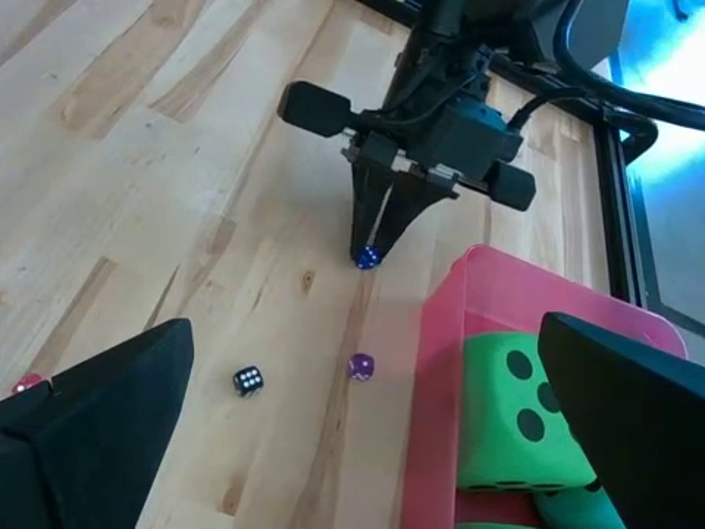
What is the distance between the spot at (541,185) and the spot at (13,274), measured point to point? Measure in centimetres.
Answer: Roughly 46 centimetres in a straight line.
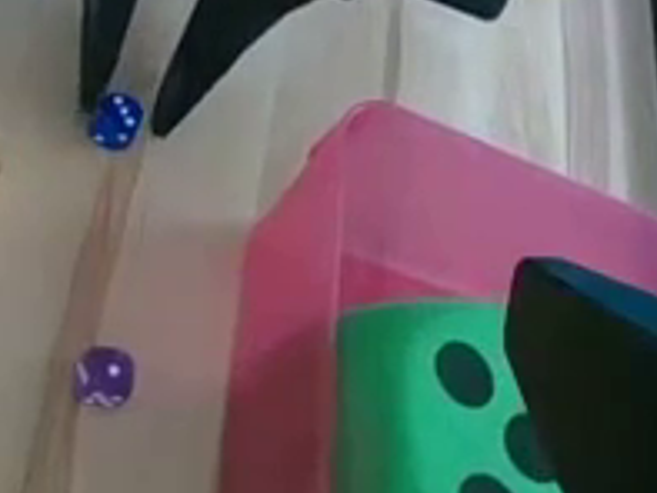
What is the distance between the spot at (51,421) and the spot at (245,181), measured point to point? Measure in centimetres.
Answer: Roughly 12 centimetres in a straight line.
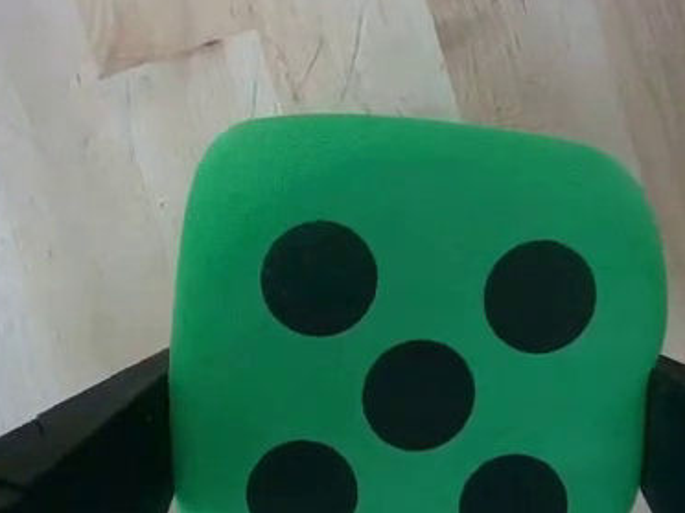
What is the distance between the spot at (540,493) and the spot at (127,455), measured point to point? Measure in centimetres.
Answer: Roughly 6 centimetres in a straight line.
